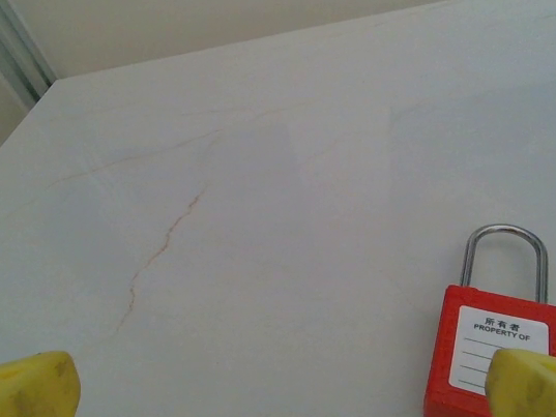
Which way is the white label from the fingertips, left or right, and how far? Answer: Around 0.070 m to the right.
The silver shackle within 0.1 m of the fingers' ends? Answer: No.
